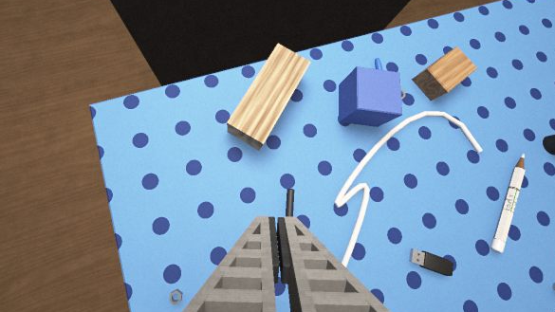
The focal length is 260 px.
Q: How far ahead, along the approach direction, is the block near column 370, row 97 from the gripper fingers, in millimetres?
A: 164 millimetres.
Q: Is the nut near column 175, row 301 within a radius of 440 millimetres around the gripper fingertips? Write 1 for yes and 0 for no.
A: 1
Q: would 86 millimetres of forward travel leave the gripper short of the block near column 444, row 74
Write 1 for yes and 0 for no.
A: 1
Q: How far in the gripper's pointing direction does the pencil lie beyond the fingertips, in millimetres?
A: 150 millimetres.
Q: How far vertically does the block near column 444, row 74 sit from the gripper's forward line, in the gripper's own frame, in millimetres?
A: 27 millimetres up.
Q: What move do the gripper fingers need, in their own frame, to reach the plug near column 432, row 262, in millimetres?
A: 161 millimetres to the right; 139 millimetres down; 114 millimetres forward.
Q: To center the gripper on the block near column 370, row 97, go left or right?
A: Right.
